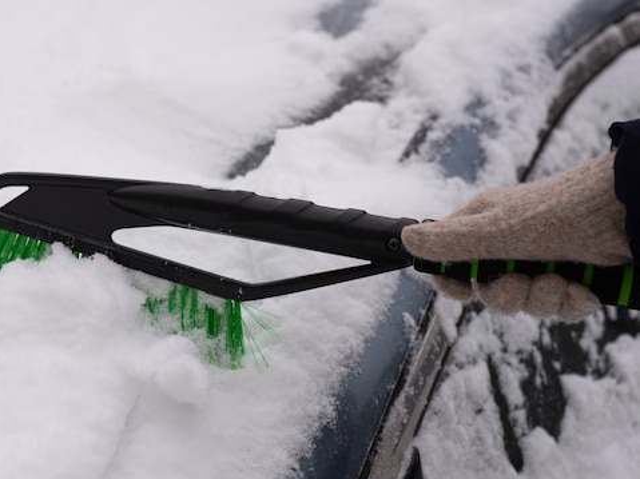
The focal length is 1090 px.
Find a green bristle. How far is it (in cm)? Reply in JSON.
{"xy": [173, 306], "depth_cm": 66.5}
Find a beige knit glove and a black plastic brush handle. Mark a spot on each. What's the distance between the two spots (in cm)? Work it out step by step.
Beige knit glove: pixel (533, 236), depth ≈ 54.4 cm
Black plastic brush handle: pixel (189, 208), depth ≈ 64.8 cm
Offset across the image ≈ 17.7 cm
Depth offset = 64.8 - 54.4 = 10.4 cm
Distance = √(offset across the image² + depth offset²) = √(17.7² + 10.4²) = 20.5 cm
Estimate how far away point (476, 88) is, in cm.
86.1
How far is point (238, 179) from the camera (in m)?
0.772
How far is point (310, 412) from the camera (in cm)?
63.7
